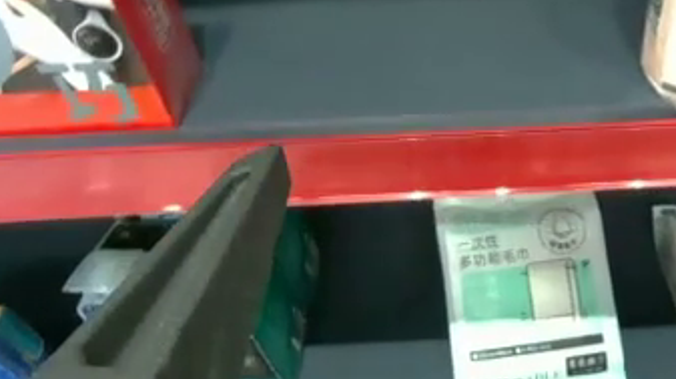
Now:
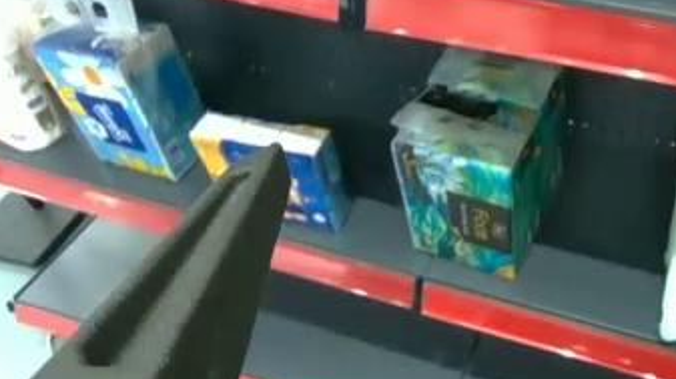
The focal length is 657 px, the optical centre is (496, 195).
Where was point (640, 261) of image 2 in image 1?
[427, 331]
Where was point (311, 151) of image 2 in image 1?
out of view
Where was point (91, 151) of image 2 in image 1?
out of view
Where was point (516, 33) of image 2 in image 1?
[140, 188]
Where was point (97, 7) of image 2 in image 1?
out of view
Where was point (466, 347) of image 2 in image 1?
out of view
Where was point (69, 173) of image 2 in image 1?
out of view
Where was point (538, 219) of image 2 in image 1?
[302, 320]
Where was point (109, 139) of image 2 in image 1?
out of view
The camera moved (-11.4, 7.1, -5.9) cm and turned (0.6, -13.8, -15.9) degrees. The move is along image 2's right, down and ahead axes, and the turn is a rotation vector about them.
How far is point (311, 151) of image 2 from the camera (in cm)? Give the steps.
In image 1: out of view, so can't triangulate
Depth by eye ≈ 69.4 cm
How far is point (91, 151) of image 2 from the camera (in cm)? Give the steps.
In image 1: out of view, so can't triangulate
Depth by eye ≈ 86.7 cm
